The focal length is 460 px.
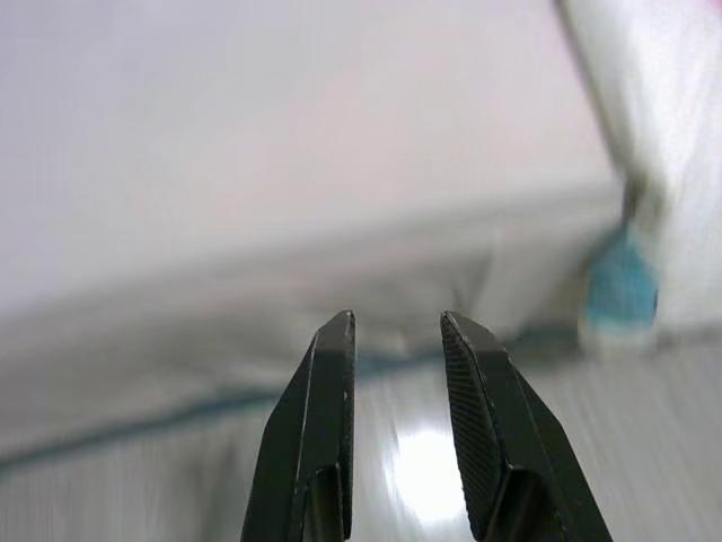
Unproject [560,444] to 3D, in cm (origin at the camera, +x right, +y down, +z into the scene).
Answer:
(3.1, 2.8, 6.9)

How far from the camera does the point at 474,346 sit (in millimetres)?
87

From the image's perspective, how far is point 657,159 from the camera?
34.8 centimetres

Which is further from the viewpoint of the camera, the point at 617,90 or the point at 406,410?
the point at 406,410

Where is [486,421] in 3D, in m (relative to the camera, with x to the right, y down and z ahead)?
(0.021, 0.026, 0.074)

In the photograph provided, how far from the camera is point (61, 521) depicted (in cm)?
63.4

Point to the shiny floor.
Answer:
[450,473]

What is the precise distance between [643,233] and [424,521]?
0.506 metres

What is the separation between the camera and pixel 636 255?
1.126 ft

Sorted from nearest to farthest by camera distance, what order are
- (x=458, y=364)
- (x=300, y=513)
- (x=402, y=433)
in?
(x=300, y=513) < (x=458, y=364) < (x=402, y=433)

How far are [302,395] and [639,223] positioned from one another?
0.350 m

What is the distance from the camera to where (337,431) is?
0.071 metres

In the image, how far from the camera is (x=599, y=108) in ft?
1.172

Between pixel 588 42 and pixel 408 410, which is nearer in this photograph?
pixel 588 42

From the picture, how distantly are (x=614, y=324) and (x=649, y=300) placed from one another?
32 mm

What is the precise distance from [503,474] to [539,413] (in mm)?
13

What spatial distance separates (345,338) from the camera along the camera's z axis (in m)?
0.091

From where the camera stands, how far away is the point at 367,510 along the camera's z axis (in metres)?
0.644
